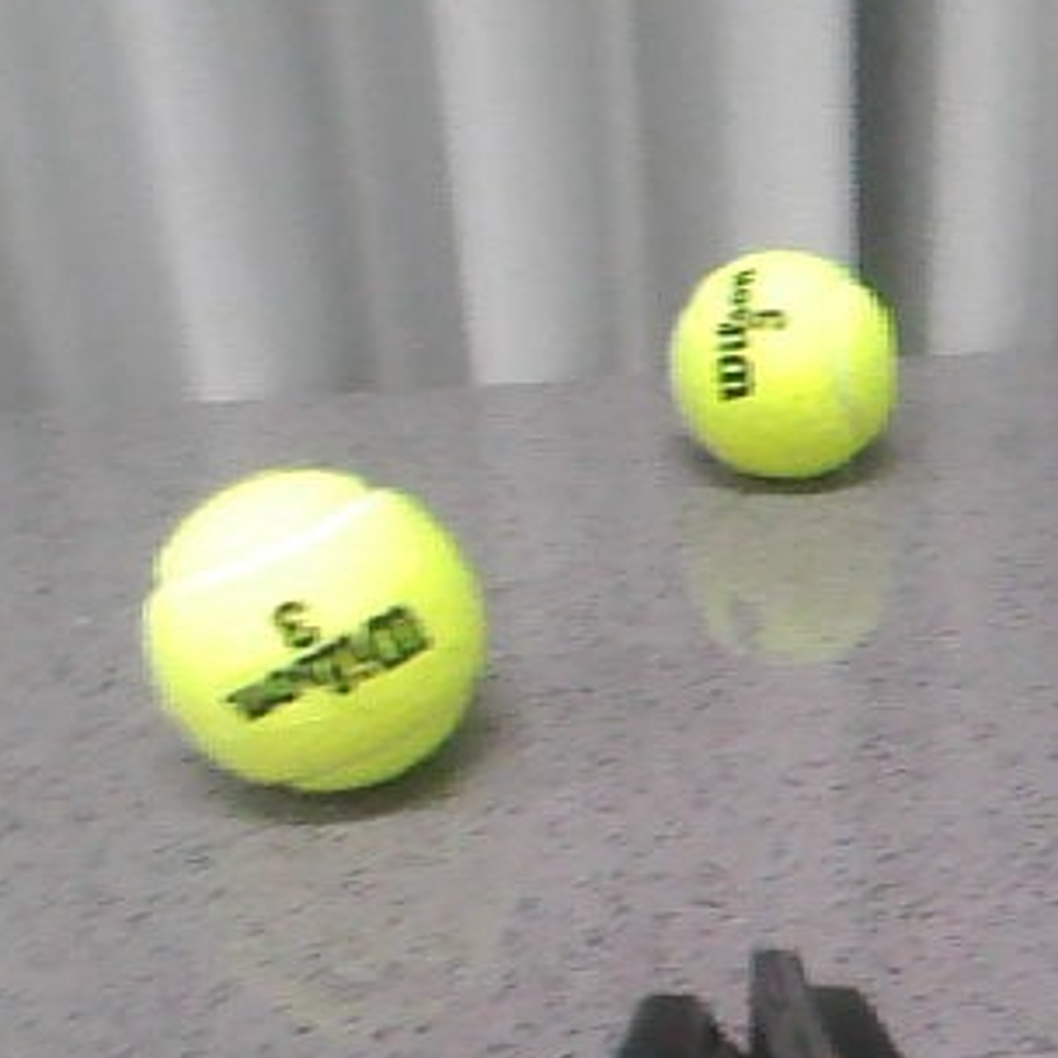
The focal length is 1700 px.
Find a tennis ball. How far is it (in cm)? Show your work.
Location: (314, 638)
Opposite edges: (154, 586), (475, 677)
Span in pixels = sqrt((475 - 154)^2 + (677 - 586)^2) = 334 px
Actual span: about 6.5 cm
Distance from the camera = focal length * actual span / span in pixels = 1700 * 6.5 / 334 = 33.1 cm
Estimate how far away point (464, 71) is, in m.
0.569
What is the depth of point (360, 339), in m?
0.619
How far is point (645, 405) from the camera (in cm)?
58.9
